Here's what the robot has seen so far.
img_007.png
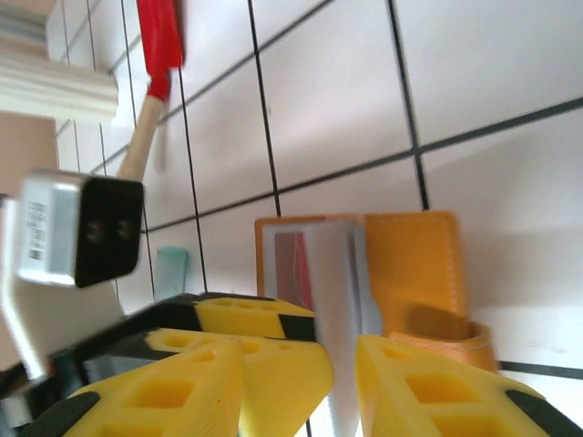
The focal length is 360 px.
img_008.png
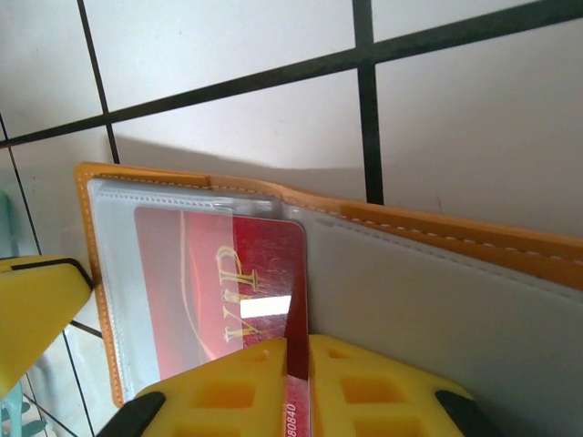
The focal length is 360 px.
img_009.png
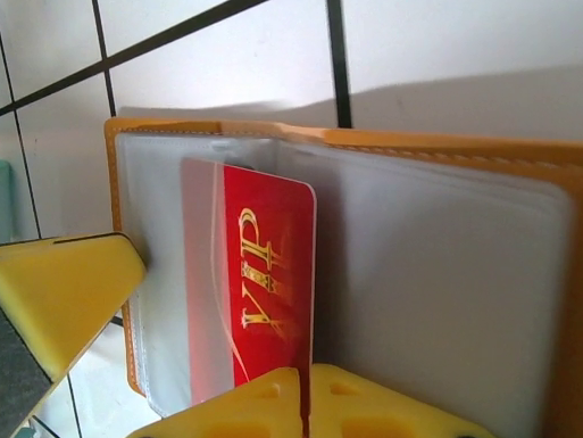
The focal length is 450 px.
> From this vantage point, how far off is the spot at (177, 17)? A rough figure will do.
Approximately 127 millimetres.
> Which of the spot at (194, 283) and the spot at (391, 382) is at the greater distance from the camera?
The spot at (194, 283).
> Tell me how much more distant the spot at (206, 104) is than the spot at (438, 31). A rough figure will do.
Approximately 46 millimetres.
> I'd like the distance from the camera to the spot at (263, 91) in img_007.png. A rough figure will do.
Approximately 246 millimetres.
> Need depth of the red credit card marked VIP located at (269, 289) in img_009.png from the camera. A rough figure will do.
Approximately 92 millimetres.
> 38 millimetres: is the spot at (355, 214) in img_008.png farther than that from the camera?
Yes.
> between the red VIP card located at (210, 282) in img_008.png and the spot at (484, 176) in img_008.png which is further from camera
The red VIP card located at (210, 282) in img_008.png.
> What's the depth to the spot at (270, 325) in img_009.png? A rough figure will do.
Approximately 93 millimetres.
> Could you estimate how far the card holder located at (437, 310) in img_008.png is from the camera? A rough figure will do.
Approximately 68 millimetres.
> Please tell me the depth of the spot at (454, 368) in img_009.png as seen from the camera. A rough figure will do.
Approximately 75 millimetres.
